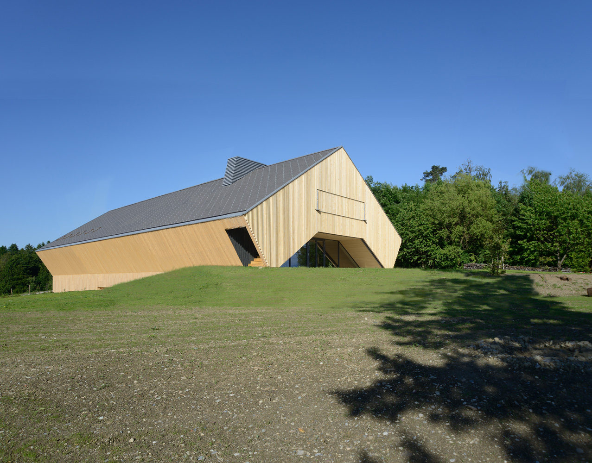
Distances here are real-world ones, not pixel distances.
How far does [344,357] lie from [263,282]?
12180mm

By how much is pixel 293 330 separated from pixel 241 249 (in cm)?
1426

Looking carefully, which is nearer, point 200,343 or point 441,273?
point 200,343

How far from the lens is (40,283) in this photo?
74312 millimetres

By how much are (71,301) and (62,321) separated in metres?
4.75

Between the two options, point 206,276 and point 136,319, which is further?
point 206,276

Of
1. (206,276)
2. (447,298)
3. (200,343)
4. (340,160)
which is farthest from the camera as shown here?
(340,160)

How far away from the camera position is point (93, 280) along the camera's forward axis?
1396 inches

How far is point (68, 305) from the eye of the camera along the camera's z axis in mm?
14047

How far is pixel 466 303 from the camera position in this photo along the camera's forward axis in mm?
13219

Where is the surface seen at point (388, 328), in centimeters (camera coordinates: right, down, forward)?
(210, 221, 885)

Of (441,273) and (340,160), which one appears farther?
(340,160)

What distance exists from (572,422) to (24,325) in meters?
11.6

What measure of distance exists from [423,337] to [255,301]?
8211 mm

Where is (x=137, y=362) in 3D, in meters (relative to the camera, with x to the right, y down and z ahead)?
(-2.62, 2.17, 6.47)

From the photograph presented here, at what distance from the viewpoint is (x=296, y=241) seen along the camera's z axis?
24.8m

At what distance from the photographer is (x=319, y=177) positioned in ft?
87.1

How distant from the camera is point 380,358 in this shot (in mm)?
6492

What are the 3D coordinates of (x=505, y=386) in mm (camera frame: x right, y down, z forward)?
(2734, 2028, 5121)

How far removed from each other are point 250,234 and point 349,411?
17.1 metres

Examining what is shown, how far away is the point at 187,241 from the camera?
24.9m

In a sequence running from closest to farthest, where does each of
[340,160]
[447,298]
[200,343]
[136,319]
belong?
[200,343] < [136,319] < [447,298] < [340,160]

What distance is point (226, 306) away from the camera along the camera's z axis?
1369 centimetres
